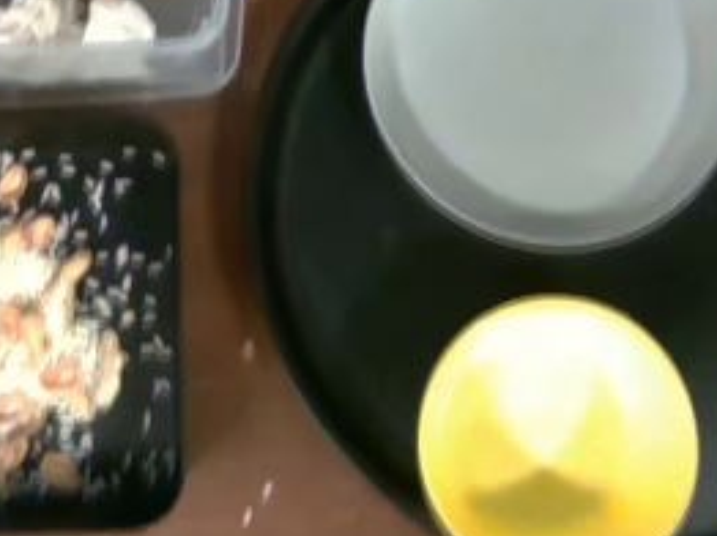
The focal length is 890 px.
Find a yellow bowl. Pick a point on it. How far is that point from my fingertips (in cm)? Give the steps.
Where the fingertips would meet: at (316, 462), depth ≈ 9.5 cm
Yellow bowl: at (556, 414), depth ≈ 41.1 cm
Forward = object depth - fingertip depth = 41.1 - 9.5 = 31.6 cm
Right of the fingertips ≈ 10.8 cm
Down from the fingertips ≈ 9.0 cm
Total distance = √(forward² + right² + down²) = √(31.6² + 10.8² + 9.0²) = 34.6 cm
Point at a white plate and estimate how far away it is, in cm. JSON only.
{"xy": [551, 23], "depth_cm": 45.6}
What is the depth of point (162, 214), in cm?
43.7
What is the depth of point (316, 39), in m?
0.45
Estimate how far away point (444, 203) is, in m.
0.43
